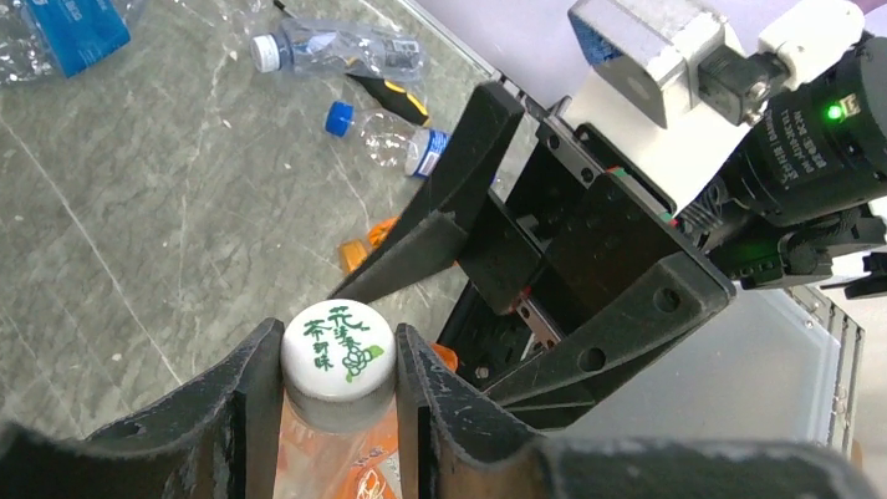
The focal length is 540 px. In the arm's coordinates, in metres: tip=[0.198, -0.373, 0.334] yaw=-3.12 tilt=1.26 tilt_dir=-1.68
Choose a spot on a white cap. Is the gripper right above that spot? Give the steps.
White cap: pixel (337, 347)
Going straight down, the gripper lands at: (343, 332)
Error right in the picture ~ -0.007 m
Error up in the picture ~ -0.008 m
Picture right, in the arm's axes = (cos(yaw), sin(yaw)) = (cos(-3.12), sin(-3.12)) = (-1.000, -0.022)
Picture up, in the arm's axes = (-sin(yaw), cos(yaw)) = (0.022, -1.000)
Move = error right * picture right + error up * picture up = -0.007 * (-1.000, -0.022) + (-0.008) * (0.022, -1.000) = (0.007, 0.008) m
New position = tip + move = (0.198, -0.373) + (0.007, 0.008) = (0.205, -0.365) m
Length of the move = sqrt(0.007**2 + 0.008**2) = 0.011 m
Lined up (within 0.02 m)? 0.011 < 0.02, so yes
